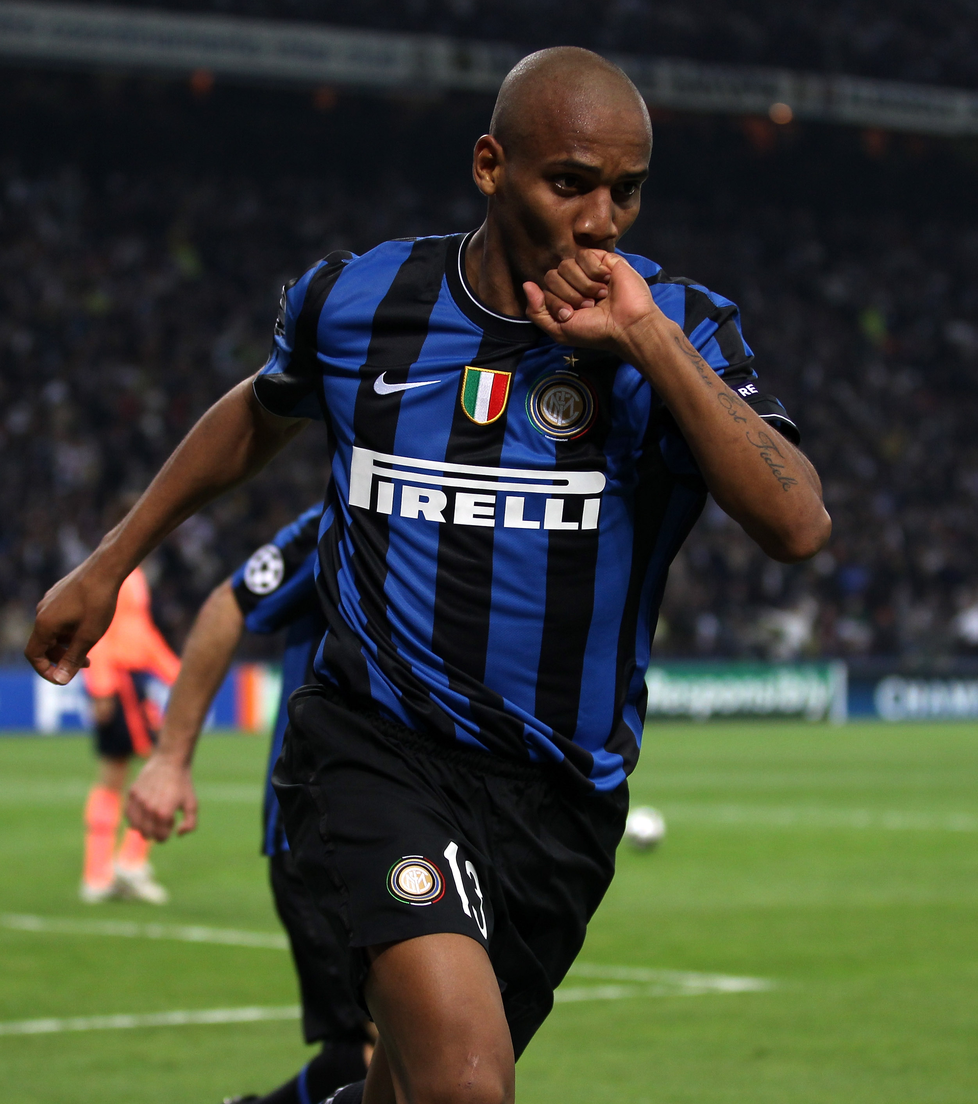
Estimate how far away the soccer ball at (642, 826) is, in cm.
2446.9
